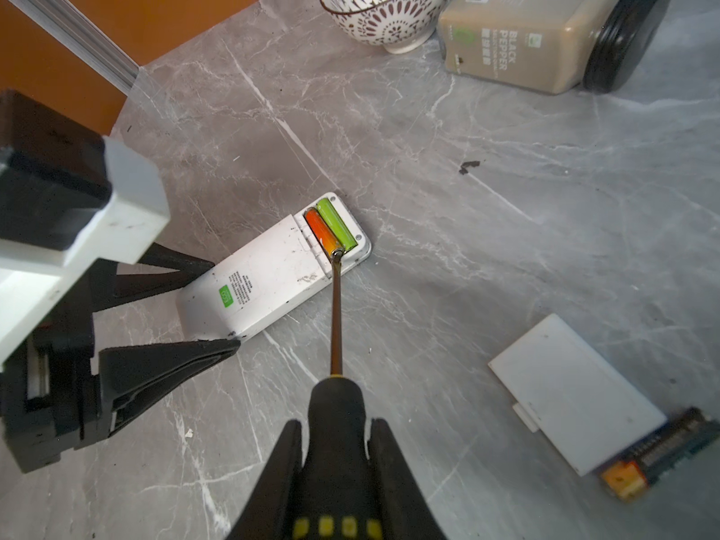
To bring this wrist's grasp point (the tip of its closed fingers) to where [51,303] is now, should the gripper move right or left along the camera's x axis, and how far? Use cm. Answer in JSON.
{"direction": "left", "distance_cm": 10.0}

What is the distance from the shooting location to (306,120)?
0.921 ft

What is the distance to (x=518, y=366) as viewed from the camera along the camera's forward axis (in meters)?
0.151

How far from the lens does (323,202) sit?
208mm

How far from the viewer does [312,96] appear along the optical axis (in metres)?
0.288

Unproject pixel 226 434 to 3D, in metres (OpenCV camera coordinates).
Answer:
(-0.094, 0.107, 0.206)

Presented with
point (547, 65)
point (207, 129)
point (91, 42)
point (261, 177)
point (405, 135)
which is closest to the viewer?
point (547, 65)

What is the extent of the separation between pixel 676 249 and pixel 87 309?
10.51 inches

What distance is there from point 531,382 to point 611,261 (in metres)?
0.067

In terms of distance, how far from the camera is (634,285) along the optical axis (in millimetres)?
148

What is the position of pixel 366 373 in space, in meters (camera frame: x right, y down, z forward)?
(0.003, 0.057, 0.182)

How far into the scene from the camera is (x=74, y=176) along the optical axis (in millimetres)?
79

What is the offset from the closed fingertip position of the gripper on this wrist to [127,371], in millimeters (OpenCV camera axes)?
(-96, -5, 34)

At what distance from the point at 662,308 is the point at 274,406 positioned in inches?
8.12

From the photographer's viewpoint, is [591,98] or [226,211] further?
[226,211]

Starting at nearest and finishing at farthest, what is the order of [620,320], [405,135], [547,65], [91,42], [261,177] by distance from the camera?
[620,320]
[547,65]
[405,135]
[261,177]
[91,42]

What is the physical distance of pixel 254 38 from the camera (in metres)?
0.378

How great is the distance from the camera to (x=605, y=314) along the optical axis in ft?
0.488

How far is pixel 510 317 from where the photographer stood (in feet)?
0.535

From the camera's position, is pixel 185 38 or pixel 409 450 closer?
pixel 409 450

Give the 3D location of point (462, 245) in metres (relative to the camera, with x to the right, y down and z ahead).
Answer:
(0.059, -0.014, 0.184)

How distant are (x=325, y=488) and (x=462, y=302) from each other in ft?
0.421

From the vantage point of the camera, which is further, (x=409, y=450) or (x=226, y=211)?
(x=226, y=211)

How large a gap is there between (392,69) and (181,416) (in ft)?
1.033

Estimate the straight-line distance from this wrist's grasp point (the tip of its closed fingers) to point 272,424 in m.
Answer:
0.120

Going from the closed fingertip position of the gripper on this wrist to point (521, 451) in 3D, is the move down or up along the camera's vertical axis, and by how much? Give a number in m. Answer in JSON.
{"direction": "down", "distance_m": 0.028}

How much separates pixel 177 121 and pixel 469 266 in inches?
16.85
